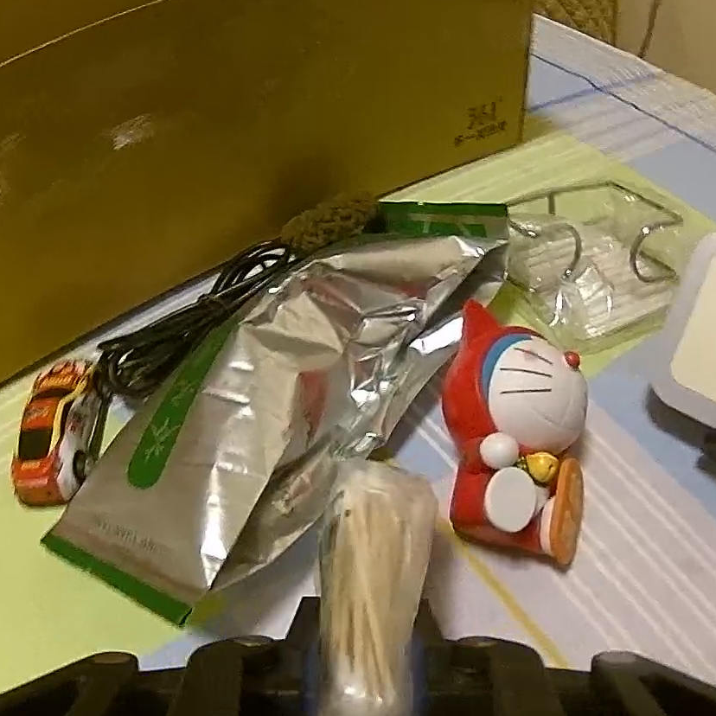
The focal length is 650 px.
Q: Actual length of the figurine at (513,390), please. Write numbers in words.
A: Seven centimetres.
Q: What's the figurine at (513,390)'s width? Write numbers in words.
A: Four centimetres.
